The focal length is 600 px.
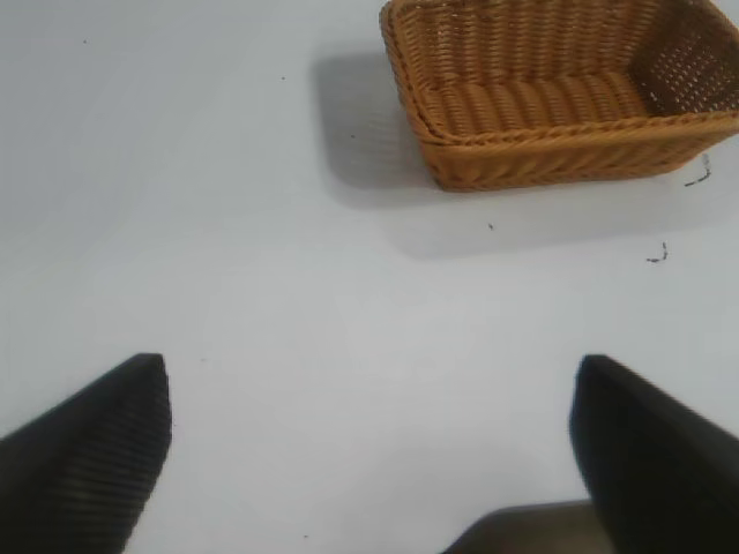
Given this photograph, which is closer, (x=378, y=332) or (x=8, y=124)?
(x=378, y=332)

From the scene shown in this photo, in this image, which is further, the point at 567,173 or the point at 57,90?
the point at 57,90

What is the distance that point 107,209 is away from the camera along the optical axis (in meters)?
0.43

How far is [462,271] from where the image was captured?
399 millimetres

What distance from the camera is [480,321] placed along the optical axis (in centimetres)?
37.8

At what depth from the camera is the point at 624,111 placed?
0.49 meters

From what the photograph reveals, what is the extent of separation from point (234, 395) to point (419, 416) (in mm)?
107

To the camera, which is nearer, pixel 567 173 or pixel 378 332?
pixel 378 332

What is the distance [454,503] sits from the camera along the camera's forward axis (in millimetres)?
313

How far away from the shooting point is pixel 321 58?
0.53 metres

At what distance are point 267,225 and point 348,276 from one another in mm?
72

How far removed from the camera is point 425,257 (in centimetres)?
40.5

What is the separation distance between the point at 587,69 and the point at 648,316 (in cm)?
24.0

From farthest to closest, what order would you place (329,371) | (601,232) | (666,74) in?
(666,74), (601,232), (329,371)

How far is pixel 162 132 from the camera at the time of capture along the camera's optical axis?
1.543ft

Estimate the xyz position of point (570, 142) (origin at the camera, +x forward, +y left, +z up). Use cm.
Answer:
(36.9, -12.0, 7.3)

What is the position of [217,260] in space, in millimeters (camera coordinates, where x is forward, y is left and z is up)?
(402, 107, 1)

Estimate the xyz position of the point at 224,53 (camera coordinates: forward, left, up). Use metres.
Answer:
(0.528, 0.134, 0.184)

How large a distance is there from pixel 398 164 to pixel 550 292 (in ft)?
0.49

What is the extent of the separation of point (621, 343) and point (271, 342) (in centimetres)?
21.6

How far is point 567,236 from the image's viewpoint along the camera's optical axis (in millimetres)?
419

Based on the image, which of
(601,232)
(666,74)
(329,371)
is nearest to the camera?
(329,371)

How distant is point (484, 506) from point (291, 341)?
0.476 feet
